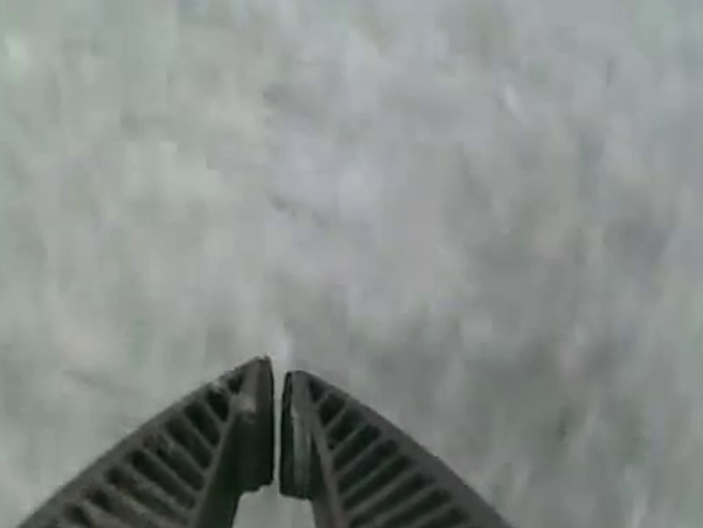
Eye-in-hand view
Question: What distance separates the surface at (296, 176) from the camera (cm)?
Answer: 17.5

Question: How far into the scene is the surface at (455, 285), counting from the camera (cm)?
Answer: 17.5

Question: Let me know the depth of the surface at (308, 187). Report lengths in cm.
Answer: 17.5

Question: Based on this photo, what's the distance between the surface at (169, 231) and the surface at (455, 285) (cm)?
Answer: 6.2

Question: Let me know the depth of the surface at (272, 197). Report lengths in cm.
Answer: 17.2

Question: need distance the surface at (272, 197) to the surface at (308, 187)
Report lengths in cm.
Answer: 0.8

Question: Is the surface at (169, 231) more than 10 cm from where the picture was taken? True or false?
Answer: true

